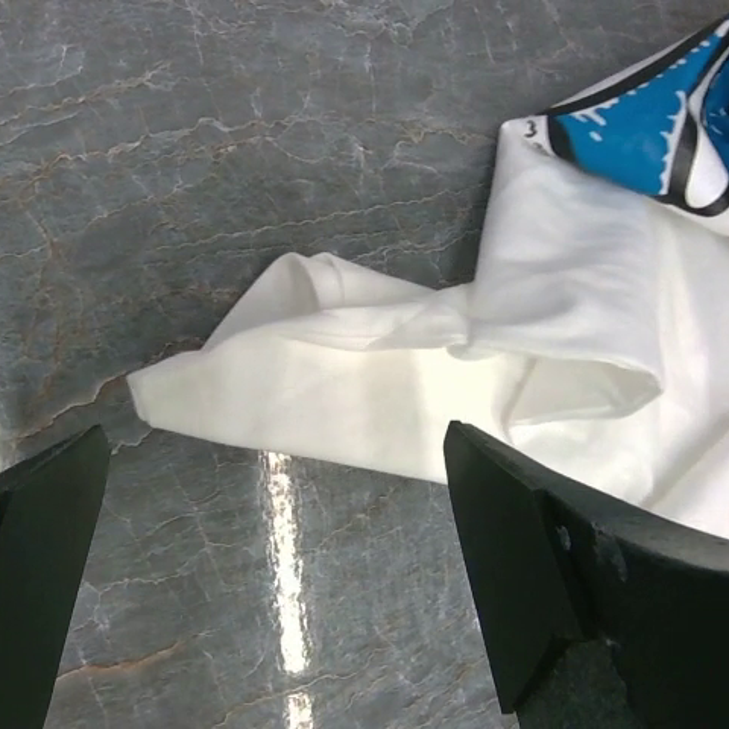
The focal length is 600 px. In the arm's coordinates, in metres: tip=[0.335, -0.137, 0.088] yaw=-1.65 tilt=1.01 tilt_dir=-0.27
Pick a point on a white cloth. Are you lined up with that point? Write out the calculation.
White cloth: pixel (597, 342)
Going straight down, the gripper lands at: (223, 437)
Error right in the picture ≈ 0.112 m
Error up in the picture ≈ 0.031 m
Picture right, in the arm's axes = (cos(yaw), sin(yaw)) = (cos(-1.65), sin(-1.65)) = (-0.079, -0.997)
Picture up, in the arm's axes = (-sin(yaw), cos(yaw)) = (0.997, -0.079)
Move = error right × picture right + error up × picture up = 0.112 × (-0.079, -0.997) + 0.031 × (0.997, -0.079) = (0.022, -0.114) m
Target = tip + move = (0.335, -0.137) + (0.022, -0.114) = (0.357, -0.251) m
Distance to move = √(0.022² + (-0.114)²) = 0.116 m
Lined up (within 0.02 m)? 0.116 ≥ 0.02, so no
